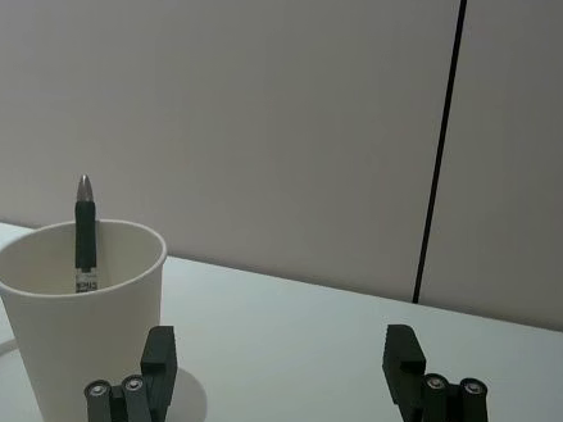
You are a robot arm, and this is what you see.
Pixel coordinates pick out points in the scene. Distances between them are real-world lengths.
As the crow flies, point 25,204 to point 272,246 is 297 millimeters.
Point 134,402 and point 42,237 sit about 172 millimeters from each other.
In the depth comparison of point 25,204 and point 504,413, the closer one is point 504,413.
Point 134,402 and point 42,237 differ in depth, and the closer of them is point 134,402.
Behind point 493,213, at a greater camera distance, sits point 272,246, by 72 millimeters.
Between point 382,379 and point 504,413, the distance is 77 millimeters.
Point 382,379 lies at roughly 347 millimeters from the camera.
